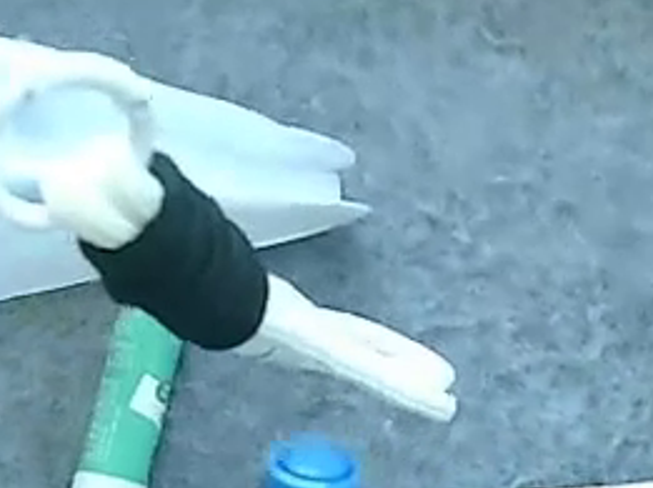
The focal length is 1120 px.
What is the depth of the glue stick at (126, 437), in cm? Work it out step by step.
Physical span ≈ 2.0 cm
Opposite edges: (87, 427), (158, 446)
Apparent span = √((158 − 87)² + (446 − 427)²) = 73 px
Distance from the camera = focal length × physical span / apparent span = 1120 × 2.0 / 73 = 30.7 cm
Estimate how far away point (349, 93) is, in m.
0.334
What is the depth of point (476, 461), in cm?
29.2
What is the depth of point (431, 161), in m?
0.319
